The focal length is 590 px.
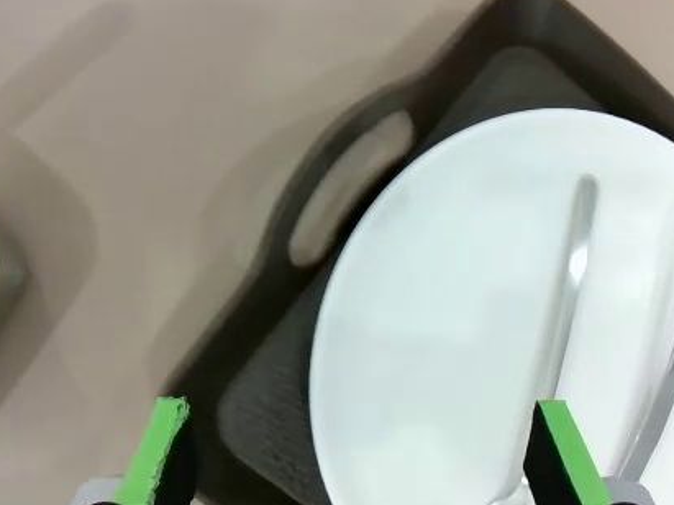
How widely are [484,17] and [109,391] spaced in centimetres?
25.1

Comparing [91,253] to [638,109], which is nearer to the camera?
[91,253]

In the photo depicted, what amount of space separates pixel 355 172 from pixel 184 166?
7.9cm

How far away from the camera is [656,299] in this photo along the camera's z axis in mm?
271

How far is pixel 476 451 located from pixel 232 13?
24.1 cm

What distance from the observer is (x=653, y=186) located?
0.898ft

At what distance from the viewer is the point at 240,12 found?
27.9cm

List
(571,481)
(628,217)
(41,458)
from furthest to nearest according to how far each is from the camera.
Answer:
1. (628,217)
2. (41,458)
3. (571,481)

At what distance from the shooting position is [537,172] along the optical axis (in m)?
0.269

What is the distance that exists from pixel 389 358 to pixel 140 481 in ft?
0.539

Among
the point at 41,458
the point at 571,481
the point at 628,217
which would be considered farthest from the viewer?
the point at 628,217

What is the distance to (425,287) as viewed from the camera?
0.855ft

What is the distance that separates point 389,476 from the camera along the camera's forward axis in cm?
24.6

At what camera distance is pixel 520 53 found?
0.950 ft

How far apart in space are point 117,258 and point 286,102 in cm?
10.7

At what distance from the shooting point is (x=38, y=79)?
266 millimetres

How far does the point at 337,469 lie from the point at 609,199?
7.21 inches

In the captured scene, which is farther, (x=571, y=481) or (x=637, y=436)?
(x=637, y=436)

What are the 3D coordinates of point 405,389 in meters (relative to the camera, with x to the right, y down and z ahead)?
(0.030, 0.060, 0.255)

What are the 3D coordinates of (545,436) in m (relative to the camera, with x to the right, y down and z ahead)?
(0.045, 0.040, 0.120)

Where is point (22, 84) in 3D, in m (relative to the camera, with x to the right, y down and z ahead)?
(-0.160, -0.084, 0.265)

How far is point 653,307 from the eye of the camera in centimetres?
27.0

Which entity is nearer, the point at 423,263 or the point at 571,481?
the point at 571,481
